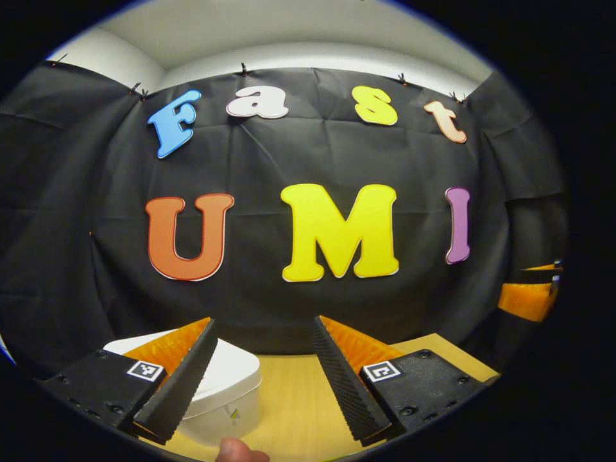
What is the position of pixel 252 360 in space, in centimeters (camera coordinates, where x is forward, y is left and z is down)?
(22.7, 6.9, 20.7)

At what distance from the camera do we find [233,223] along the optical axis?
538mm

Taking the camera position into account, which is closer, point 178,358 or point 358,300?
point 178,358

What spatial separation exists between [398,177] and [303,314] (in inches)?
21.93

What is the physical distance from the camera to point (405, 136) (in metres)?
0.64

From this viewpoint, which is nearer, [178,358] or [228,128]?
[178,358]

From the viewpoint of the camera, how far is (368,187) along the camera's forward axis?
584 mm

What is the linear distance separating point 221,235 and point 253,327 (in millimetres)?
317

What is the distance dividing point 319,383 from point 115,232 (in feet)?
2.81

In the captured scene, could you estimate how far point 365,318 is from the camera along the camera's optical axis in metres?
0.56

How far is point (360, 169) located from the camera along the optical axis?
0.59m

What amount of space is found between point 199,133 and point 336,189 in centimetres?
51.4

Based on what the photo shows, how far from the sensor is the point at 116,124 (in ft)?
1.58

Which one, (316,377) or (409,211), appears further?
(409,211)

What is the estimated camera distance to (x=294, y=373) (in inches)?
18.37

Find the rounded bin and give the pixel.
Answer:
(227, 391)

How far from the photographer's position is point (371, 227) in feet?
1.87

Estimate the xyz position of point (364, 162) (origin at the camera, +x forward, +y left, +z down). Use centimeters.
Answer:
(60.0, -18.6, -24.4)
